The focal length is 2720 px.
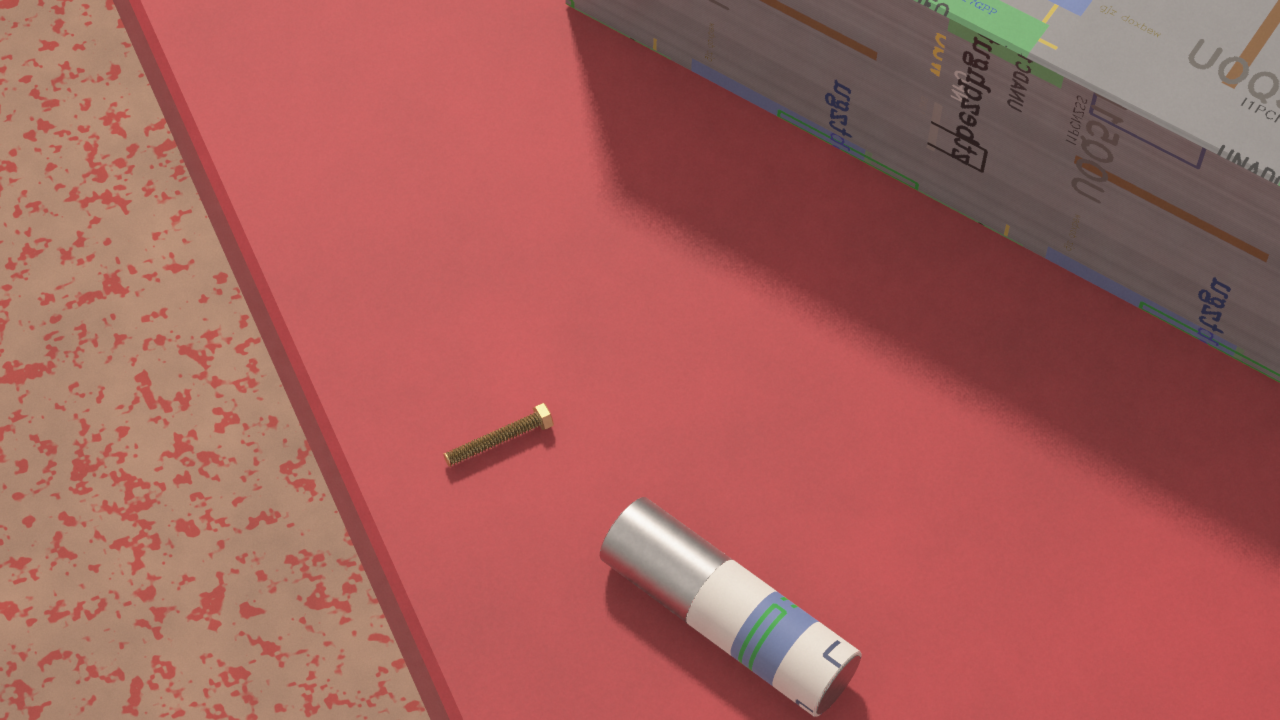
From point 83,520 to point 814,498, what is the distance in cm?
110.1

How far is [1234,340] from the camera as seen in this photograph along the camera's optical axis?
20.79 inches

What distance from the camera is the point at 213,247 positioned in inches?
65.24

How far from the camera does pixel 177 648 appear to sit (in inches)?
59.66

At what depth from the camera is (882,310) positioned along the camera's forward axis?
538 millimetres

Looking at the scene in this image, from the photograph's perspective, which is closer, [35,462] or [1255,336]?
[1255,336]

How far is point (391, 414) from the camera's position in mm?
524

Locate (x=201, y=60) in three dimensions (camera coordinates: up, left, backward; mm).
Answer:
(62, 91, -568)

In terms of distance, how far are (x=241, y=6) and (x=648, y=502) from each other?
0.152 meters

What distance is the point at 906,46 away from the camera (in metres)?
0.519

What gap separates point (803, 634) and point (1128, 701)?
62 mm

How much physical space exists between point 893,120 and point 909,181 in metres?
0.017

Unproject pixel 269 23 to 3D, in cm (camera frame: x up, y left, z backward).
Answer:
(7.1, 7.8, -57.3)

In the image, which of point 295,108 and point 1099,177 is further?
point 295,108

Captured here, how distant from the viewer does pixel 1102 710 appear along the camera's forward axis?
19.42 inches

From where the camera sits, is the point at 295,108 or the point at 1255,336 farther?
the point at 295,108

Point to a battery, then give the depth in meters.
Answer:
[730,606], 0.488 meters

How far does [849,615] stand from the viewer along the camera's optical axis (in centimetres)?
50.3
